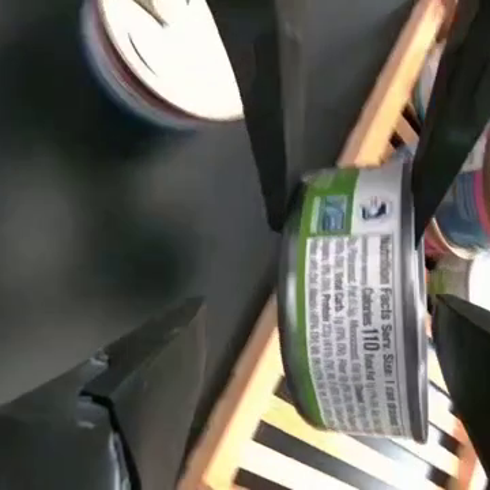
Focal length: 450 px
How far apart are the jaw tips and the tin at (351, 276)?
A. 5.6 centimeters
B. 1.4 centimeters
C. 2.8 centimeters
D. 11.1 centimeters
B.
